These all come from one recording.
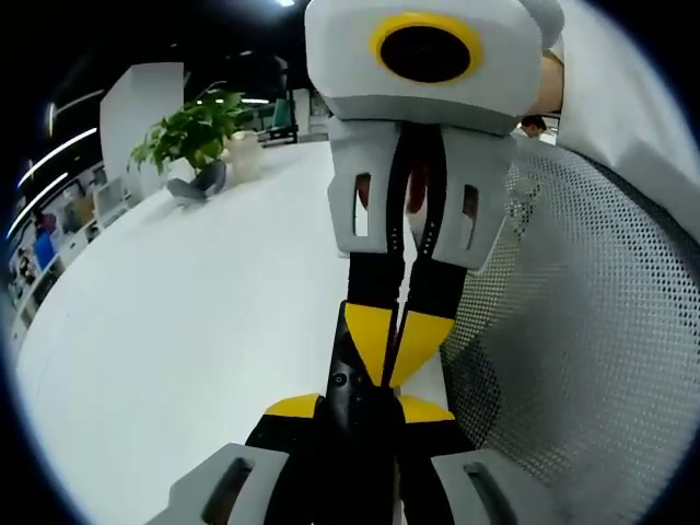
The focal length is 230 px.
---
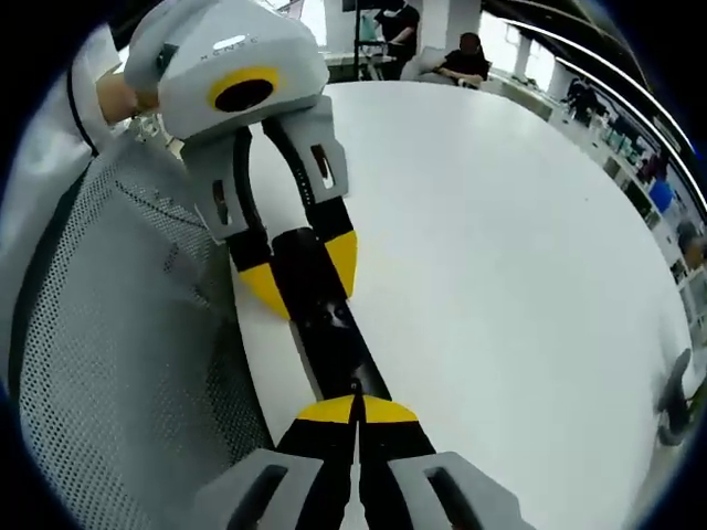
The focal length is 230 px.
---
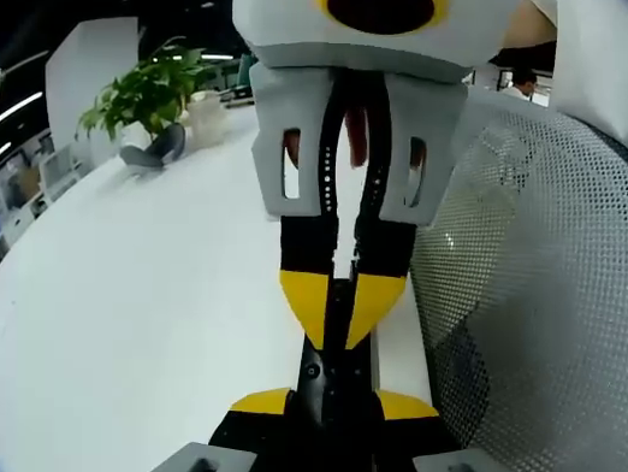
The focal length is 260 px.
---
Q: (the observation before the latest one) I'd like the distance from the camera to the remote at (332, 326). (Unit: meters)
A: 0.149 m
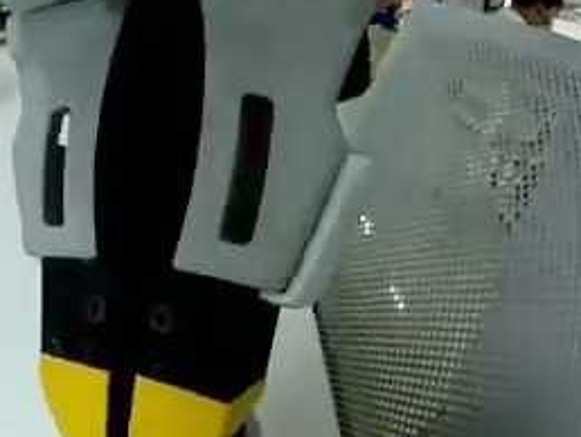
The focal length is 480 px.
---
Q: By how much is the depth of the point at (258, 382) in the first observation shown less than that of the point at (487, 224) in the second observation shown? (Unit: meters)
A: 0.078 m
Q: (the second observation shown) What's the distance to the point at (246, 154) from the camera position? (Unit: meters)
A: 0.114 m
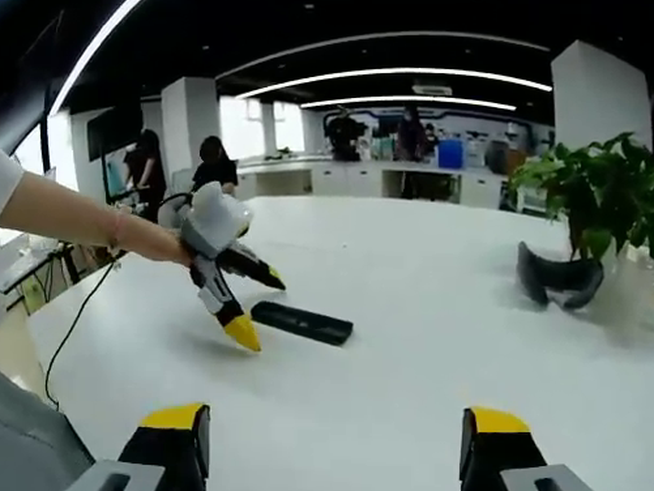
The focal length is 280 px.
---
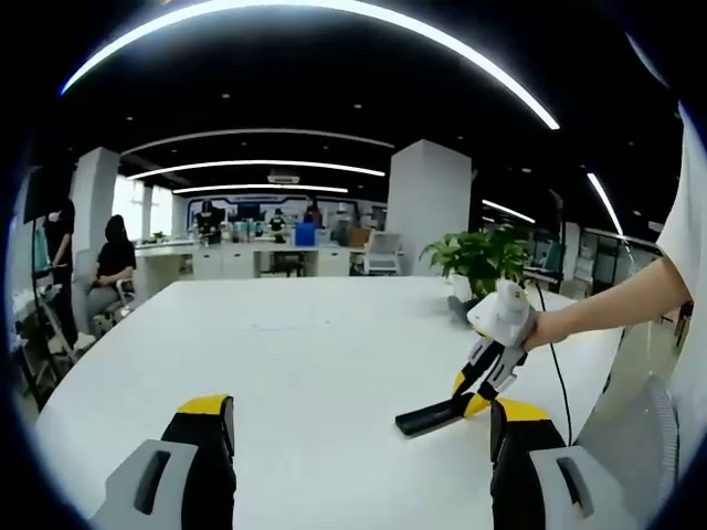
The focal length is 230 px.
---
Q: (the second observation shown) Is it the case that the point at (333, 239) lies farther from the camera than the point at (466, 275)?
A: no
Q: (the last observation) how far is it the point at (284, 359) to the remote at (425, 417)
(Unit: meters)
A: 0.290 m
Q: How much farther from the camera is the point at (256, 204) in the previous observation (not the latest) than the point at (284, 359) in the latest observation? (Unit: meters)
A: 0.732 m
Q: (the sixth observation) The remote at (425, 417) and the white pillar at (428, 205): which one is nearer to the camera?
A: the remote
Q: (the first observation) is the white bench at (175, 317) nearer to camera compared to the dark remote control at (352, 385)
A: no
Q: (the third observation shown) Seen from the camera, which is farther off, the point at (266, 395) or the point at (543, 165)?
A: the point at (543, 165)
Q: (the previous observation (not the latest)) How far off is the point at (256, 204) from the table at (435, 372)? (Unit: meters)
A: 1.043 m
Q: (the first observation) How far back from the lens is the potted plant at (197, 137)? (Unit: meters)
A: 0.386 m
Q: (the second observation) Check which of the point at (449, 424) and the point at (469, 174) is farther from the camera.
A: the point at (469, 174)
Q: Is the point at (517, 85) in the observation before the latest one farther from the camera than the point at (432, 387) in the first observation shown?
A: yes
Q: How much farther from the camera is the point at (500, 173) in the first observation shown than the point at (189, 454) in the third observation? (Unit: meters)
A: 0.036 m
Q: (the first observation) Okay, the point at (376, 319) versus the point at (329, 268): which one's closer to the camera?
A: the point at (376, 319)
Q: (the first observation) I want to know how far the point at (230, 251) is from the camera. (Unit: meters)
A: 0.260 m
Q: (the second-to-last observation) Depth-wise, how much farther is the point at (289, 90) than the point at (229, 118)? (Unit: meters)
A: 0.727 m
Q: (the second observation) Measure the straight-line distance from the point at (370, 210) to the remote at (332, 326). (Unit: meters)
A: 0.125 m
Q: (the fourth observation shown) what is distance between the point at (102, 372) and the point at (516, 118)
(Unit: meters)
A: 0.196 m
